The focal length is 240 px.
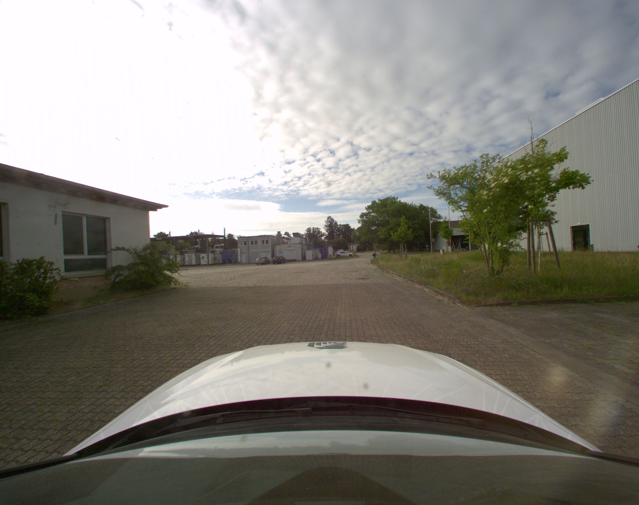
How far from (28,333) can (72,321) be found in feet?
2.64

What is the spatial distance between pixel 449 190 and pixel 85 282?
1365cm

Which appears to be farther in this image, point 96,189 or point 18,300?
point 96,189

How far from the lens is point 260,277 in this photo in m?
16.2

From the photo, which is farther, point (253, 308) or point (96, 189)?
point (96, 189)

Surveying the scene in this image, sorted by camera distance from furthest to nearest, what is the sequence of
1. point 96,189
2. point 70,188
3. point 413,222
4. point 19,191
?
point 413,222 > point 96,189 > point 70,188 > point 19,191

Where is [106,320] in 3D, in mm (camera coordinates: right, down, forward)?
(-5439, 1716, 5979)

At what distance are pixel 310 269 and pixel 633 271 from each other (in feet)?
62.6

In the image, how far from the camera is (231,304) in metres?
7.42

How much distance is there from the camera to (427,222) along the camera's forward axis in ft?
207

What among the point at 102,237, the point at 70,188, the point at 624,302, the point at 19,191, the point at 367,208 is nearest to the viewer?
the point at 624,302

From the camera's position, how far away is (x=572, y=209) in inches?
1028

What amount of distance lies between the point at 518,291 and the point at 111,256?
14478 mm

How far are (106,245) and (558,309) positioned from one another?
1517 cm

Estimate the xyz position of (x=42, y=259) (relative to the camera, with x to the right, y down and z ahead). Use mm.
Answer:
(-7479, 230, 6357)

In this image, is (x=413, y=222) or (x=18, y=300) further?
(x=413, y=222)

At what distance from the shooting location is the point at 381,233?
208ft

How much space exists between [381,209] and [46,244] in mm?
66945

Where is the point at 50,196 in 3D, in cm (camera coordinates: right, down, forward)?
(-912, -178, 798)

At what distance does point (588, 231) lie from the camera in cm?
2639

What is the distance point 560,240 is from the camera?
91.0ft

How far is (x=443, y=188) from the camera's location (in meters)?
7.75

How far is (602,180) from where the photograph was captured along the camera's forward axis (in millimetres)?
22950
